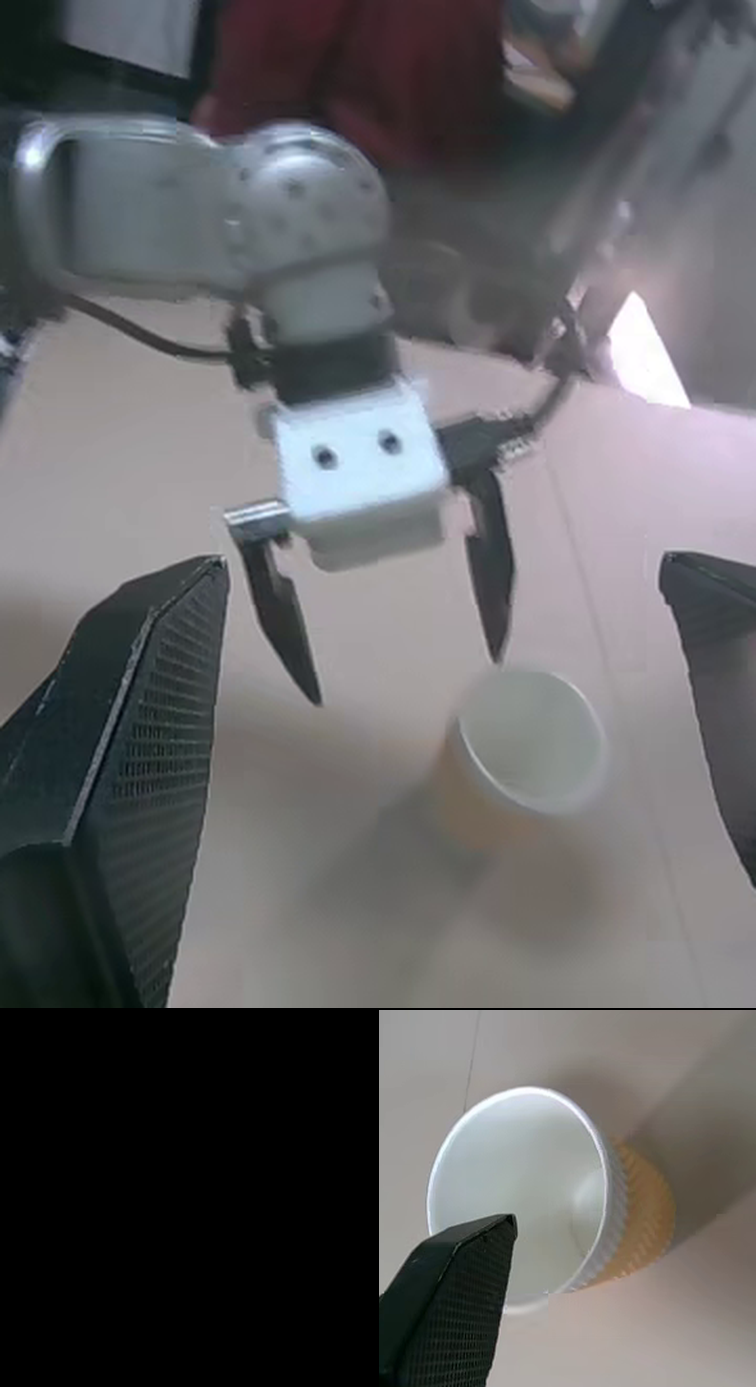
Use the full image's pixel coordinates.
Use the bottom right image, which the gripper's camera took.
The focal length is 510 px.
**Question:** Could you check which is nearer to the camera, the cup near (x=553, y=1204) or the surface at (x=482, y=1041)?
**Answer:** The cup near (x=553, y=1204).

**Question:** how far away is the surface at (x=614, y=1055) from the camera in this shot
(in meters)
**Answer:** Roughly 0.256 meters.

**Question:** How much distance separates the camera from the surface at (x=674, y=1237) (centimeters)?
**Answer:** Roughly 23.3 centimeters.

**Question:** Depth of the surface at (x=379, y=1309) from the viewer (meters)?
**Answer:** Roughly 0.068 meters.

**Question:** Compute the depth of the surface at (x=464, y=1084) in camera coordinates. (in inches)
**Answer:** Roughly 12.1 inches.

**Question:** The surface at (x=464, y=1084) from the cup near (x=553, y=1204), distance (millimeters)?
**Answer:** Roughly 119 millimeters.

